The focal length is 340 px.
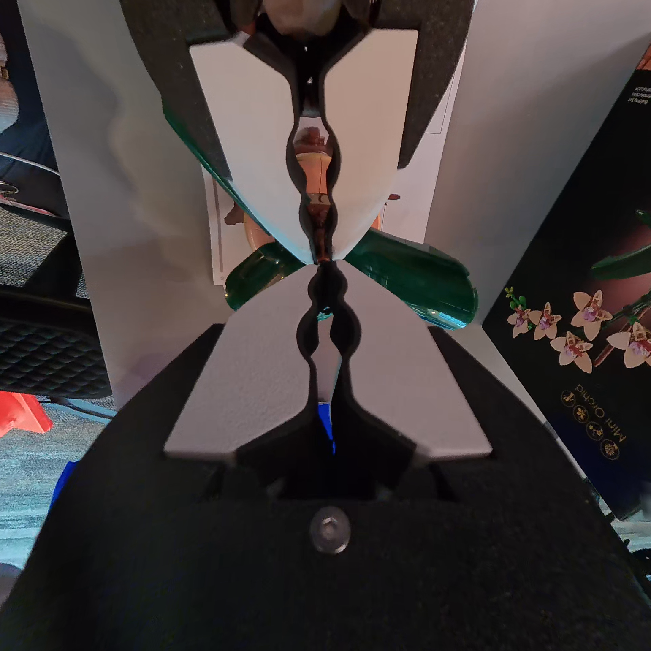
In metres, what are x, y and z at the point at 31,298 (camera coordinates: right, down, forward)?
(-0.303, -0.030, 0.357)

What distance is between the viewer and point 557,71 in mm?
214

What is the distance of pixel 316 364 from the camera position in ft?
1.234

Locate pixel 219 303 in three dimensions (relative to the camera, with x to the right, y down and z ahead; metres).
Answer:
(-0.095, -0.021, 0.311)

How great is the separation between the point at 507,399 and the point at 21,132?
1.287 ft

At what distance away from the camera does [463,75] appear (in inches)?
8.31

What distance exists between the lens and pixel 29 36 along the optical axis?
18.0cm

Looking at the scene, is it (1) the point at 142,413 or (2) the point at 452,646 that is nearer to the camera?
(2) the point at 452,646

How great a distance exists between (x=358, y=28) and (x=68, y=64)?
0.656ft

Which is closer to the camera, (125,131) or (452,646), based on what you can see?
(452,646)

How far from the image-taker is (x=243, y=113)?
10.2cm

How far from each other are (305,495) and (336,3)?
34.0 cm

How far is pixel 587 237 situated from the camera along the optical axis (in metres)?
0.246

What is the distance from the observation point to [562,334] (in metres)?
0.264

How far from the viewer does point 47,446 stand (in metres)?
1.531

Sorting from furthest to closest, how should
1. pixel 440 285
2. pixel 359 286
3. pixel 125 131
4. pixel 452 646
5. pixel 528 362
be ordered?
pixel 528 362
pixel 125 131
pixel 440 285
pixel 359 286
pixel 452 646

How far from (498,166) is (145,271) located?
0.976 feet

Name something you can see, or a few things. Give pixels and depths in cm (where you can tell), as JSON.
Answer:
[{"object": "stem", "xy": [318, 223]}, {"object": "instruction sheet", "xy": [223, 255], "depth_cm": 28.0}]
